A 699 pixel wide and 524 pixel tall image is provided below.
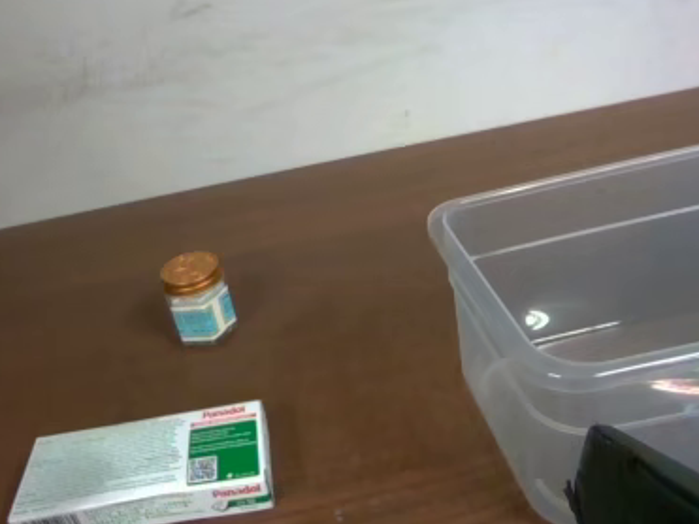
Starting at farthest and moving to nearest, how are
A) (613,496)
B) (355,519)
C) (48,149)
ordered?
(48,149) > (355,519) > (613,496)

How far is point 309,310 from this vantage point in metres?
0.422

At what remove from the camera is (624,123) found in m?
0.603

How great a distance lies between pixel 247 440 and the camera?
0.970 ft

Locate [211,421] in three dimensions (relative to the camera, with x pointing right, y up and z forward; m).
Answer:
(-0.071, -0.081, 0.308)

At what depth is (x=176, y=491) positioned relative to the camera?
10.80 inches

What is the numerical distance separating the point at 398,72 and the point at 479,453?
40.4 centimetres

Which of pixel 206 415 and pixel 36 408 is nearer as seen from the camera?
pixel 206 415

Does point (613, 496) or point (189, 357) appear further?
point (189, 357)

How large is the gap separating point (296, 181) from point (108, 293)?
215mm

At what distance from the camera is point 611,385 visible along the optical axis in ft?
0.650

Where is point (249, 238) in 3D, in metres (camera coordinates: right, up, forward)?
(-0.086, 0.020, 0.515)

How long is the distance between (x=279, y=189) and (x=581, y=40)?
32.5cm

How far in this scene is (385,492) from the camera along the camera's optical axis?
29.4 cm

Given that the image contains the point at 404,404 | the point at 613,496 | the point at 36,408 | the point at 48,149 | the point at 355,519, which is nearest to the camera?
the point at 613,496

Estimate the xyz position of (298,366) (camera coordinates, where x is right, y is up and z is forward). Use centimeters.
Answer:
(-3.2, -6.4, 37.4)

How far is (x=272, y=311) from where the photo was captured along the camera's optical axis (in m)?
0.425

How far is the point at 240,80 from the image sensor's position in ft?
1.902

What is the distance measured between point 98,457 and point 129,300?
0.186 meters

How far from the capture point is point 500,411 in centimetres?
28.0

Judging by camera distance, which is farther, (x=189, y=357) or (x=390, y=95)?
(x=390, y=95)

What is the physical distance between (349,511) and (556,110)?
0.494 metres

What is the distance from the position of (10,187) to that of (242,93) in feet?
0.856
